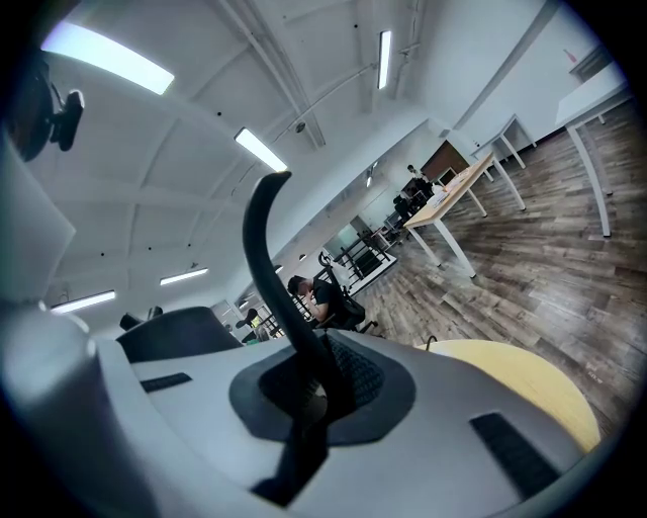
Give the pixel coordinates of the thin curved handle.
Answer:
[267,258]

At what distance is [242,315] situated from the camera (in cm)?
455.4

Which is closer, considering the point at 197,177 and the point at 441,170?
the point at 197,177

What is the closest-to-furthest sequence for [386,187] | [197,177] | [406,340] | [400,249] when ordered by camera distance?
1. [406,340]
2. [197,177]
3. [400,249]
4. [386,187]

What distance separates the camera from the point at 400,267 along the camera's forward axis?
2.899m

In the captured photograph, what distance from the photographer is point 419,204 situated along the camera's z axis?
201.34 inches

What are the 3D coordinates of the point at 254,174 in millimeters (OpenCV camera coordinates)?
(-1605, -1839, 3083)

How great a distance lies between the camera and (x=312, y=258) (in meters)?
5.599

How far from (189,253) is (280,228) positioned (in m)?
2.731

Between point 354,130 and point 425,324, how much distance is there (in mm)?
4395

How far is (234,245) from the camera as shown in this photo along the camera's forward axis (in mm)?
4351

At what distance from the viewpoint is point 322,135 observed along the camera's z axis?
124.55 inches

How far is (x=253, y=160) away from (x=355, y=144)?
249.1cm

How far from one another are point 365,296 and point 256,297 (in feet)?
12.897

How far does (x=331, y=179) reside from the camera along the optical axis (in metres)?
3.575

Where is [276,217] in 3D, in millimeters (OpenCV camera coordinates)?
(-1302, -1027, 3988)

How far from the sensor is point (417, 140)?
3.840 m

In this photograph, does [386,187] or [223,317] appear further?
[386,187]
